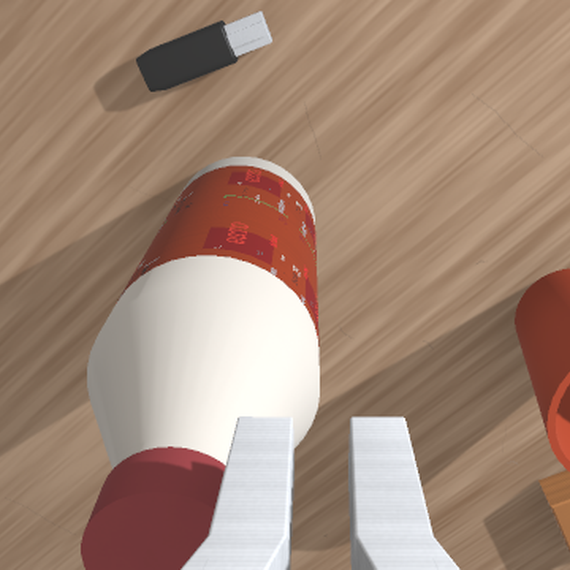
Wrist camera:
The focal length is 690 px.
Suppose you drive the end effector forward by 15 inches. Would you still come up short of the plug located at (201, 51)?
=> Nope
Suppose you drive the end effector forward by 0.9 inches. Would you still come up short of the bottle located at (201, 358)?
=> Yep
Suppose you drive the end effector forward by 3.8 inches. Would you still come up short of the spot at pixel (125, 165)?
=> Yep
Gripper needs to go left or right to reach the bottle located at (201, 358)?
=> Left
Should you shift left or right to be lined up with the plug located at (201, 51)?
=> Left
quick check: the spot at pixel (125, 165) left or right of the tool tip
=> Left
